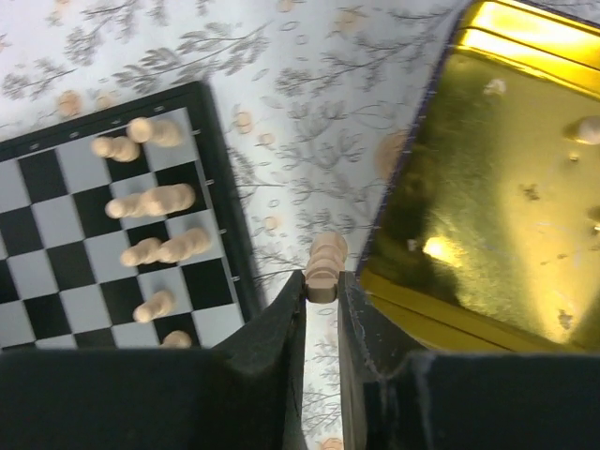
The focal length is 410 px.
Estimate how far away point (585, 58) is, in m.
0.213
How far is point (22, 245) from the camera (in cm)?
28.2
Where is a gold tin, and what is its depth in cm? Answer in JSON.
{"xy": [502, 272], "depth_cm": 24.7}
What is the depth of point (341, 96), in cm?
24.8
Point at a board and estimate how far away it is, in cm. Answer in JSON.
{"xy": [22, 191], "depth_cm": 27.6}
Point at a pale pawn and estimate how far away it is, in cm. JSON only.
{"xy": [160, 304], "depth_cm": 25.9}
